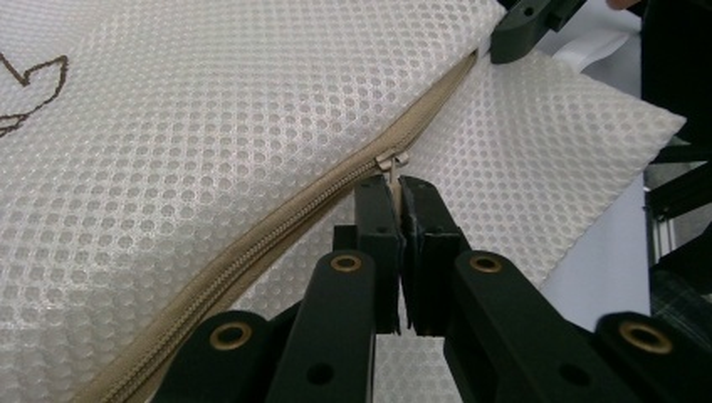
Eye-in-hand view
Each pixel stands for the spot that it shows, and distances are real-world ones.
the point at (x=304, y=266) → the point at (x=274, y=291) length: 1.1 centimetres
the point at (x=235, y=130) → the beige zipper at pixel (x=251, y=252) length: 3.6 centimetres
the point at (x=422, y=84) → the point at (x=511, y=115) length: 5.4 centimetres
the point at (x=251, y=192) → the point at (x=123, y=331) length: 4.6 centimetres
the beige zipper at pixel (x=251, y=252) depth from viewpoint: 9.4 centimetres
